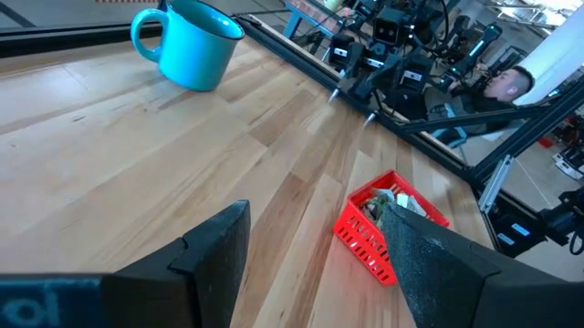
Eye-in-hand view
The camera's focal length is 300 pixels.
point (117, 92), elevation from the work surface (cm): 0.0
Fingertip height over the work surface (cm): 17.0
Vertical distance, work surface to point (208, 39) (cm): 8.4
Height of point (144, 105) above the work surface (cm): 0.0
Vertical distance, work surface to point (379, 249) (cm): 3.6
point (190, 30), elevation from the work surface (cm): 8.6
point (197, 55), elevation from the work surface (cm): 5.7
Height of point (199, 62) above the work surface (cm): 4.8
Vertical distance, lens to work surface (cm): 24.0
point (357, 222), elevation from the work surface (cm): 3.9
